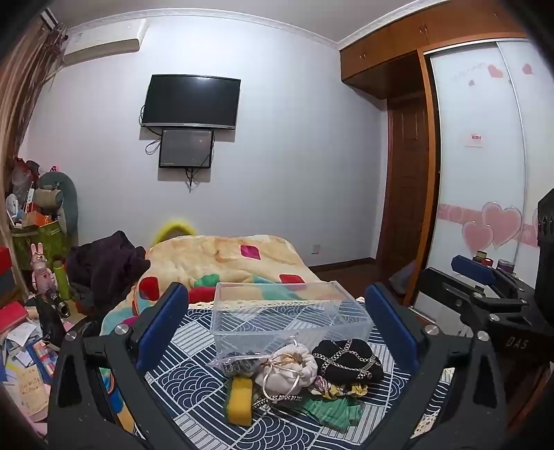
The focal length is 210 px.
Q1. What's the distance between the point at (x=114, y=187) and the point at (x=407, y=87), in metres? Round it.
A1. 2.87 metres.

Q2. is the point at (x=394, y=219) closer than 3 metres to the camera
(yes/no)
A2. Yes.

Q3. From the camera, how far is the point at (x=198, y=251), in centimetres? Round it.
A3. 85 centimetres.

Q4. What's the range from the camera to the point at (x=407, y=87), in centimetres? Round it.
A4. 158 centimetres.

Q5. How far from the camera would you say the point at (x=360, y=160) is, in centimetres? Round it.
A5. 211 centimetres.

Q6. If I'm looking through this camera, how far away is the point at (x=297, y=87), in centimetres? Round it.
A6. 167 centimetres.

